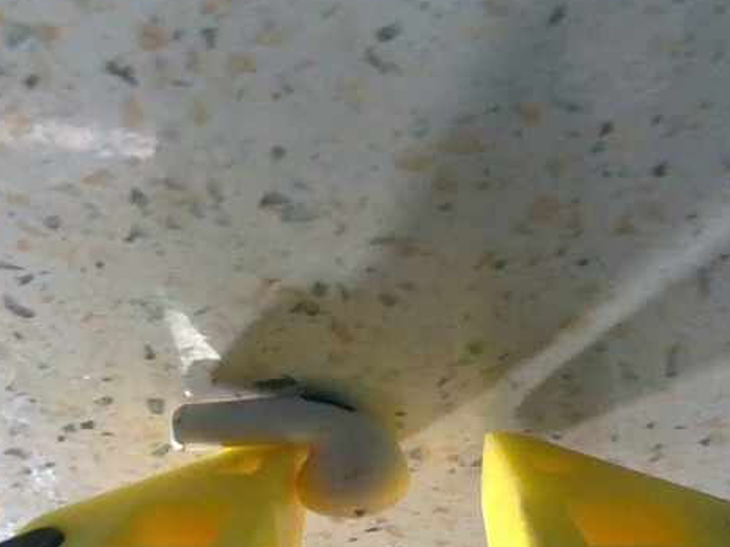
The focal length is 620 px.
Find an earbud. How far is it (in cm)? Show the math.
Pixel: (335, 453)
Edge pixels: (174, 418), (408, 480)
Apparent span = √((408 − 174)² + (480 − 418)²) = 242 px
Real span ≈ 3.5 cm
Depth = focal length × real span ÷ apparent span = 620 × 3.5 ÷ 242 = 9.0 cm
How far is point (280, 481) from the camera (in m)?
0.075
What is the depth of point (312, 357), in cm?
8.2
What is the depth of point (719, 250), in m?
0.073
